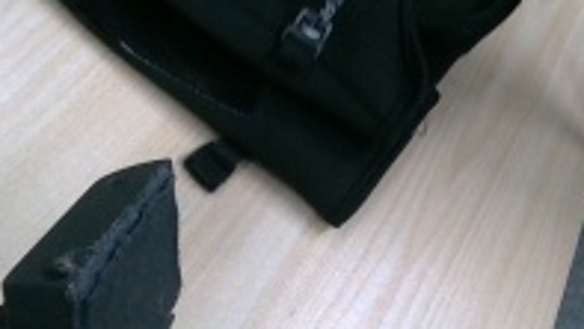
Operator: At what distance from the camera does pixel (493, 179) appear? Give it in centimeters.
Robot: Somewhere near 26.5 centimeters.
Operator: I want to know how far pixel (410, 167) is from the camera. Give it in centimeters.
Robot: It's about 24.7 centimeters away.
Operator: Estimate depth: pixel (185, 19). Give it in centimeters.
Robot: Somewhere near 21.3 centimeters.
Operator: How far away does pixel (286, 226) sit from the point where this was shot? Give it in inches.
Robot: Estimated at 8.3 inches.
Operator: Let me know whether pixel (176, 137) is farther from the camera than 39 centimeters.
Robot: No
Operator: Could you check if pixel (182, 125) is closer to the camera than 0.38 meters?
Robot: Yes
